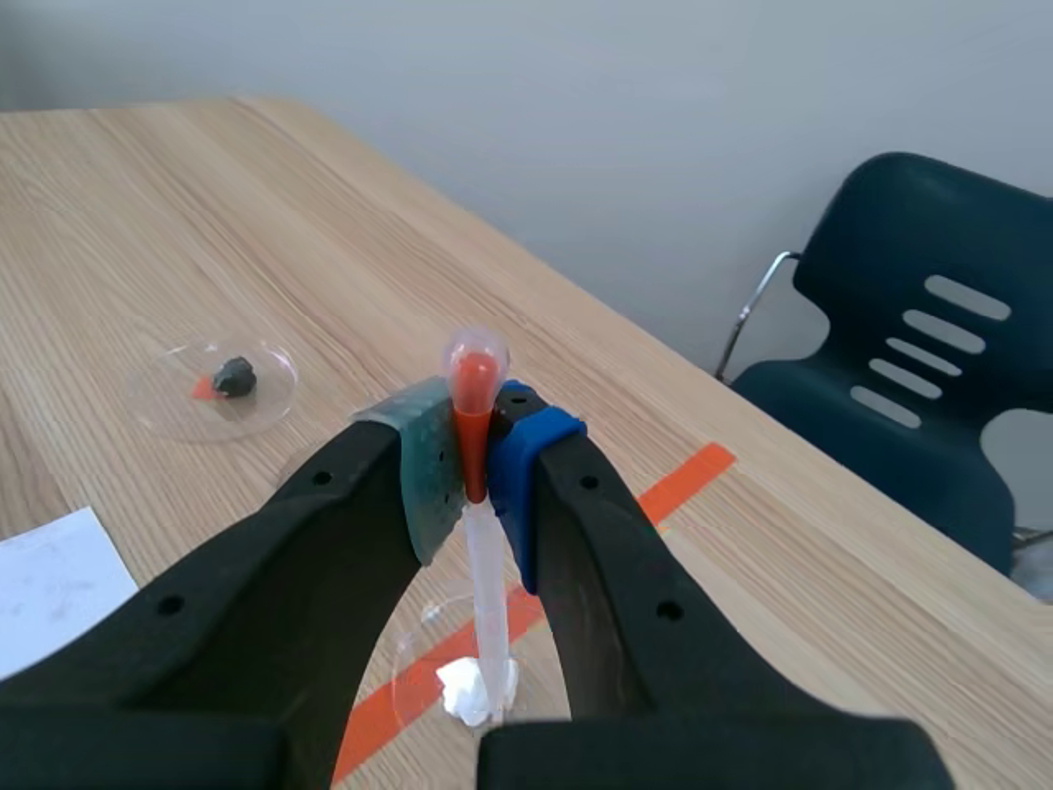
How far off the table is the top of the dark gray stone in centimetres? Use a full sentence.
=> Measured up from the table, the highest point of the dark gray stone is at 1.9 cm.
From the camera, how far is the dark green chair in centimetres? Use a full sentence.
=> The estimated depth of the dark green chair from the camera is 87.4 cm.
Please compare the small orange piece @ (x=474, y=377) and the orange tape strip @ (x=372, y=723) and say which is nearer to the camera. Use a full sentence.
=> Checking the small orange piece @ (x=474, y=377) against the orange tape strip @ (x=372, y=723), the one with less depth is the small orange piece.
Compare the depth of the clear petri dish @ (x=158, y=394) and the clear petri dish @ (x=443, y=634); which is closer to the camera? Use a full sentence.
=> Of the two, the clear petri dish @ (x=158, y=394) and the clear petri dish @ (x=443, y=634), the one nearest the camera is the clear petri dish @ (x=443, y=634).
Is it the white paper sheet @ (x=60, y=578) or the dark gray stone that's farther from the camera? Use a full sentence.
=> In terms of distance to the camera, between the white paper sheet @ (x=60, y=578) and the dark gray stone the larger belongs to the dark gray stone.
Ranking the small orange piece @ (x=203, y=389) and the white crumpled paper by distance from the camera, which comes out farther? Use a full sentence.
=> Of the small orange piece @ (x=203, y=389) and the white crumpled paper, the camera is farther from the small orange piece.
